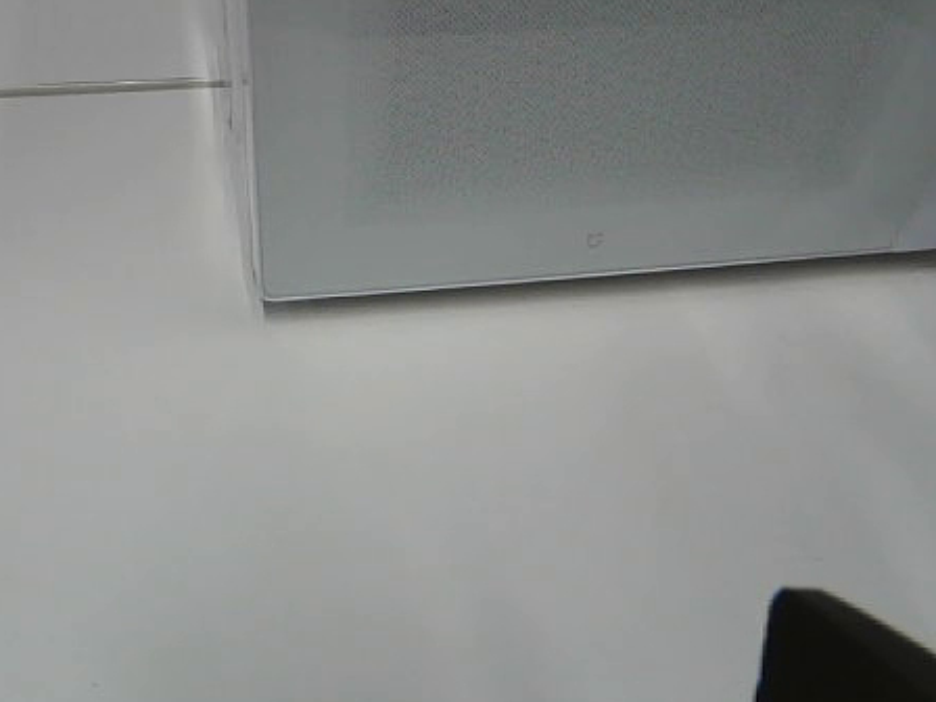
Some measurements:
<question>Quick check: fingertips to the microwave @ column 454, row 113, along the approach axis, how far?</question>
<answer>I'd say 34.3 cm.</answer>
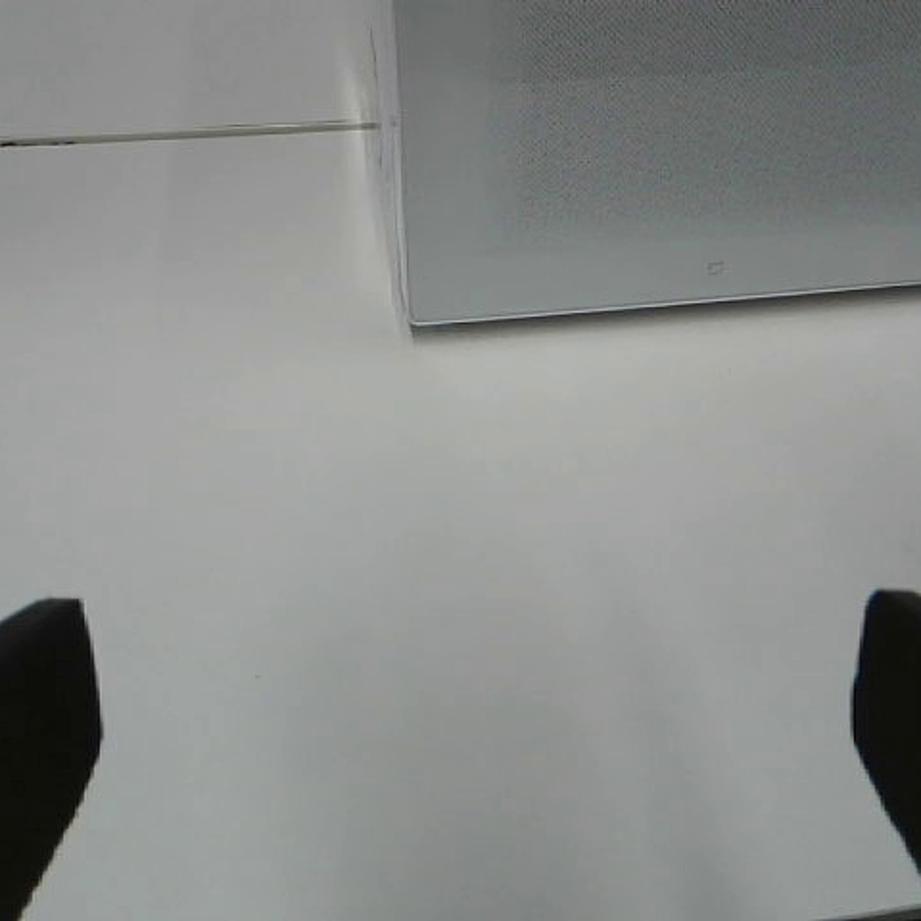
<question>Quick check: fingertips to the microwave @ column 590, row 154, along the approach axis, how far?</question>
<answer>I'd say 35.9 cm.</answer>
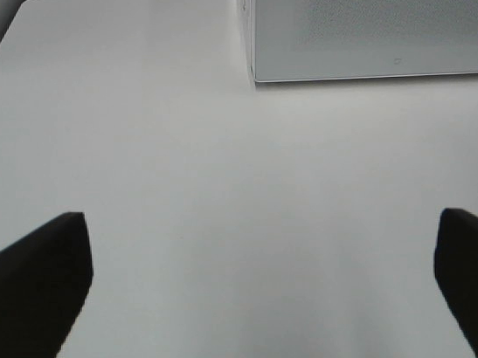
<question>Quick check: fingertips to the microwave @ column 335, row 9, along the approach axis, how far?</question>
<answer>I'd say 34.1 cm.</answer>
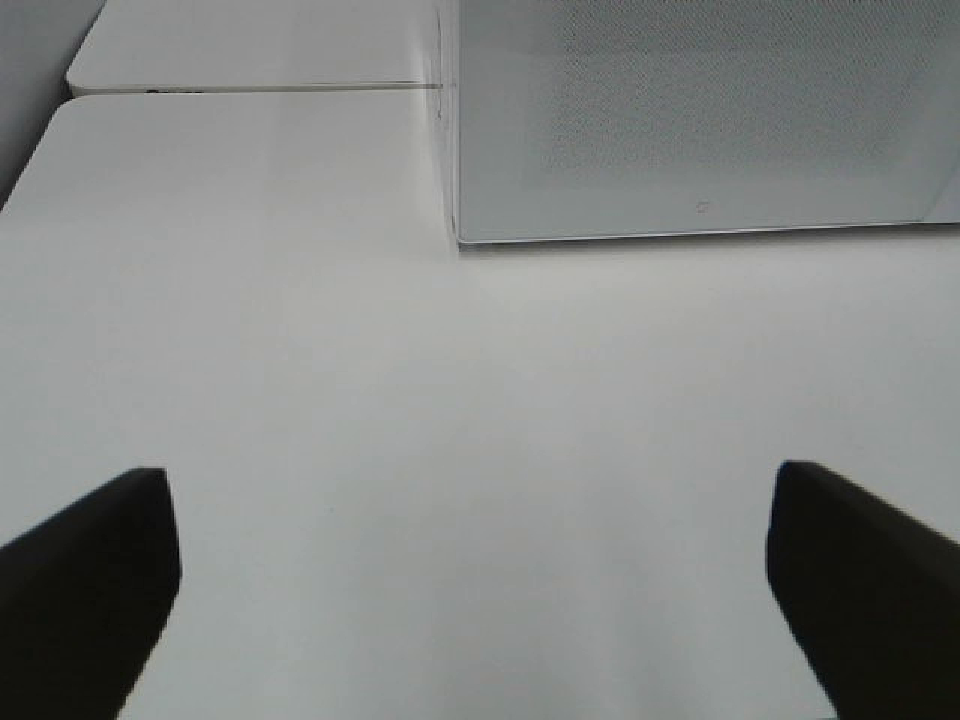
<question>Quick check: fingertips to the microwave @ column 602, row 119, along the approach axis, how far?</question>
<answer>I'd say 34.2 cm.</answer>
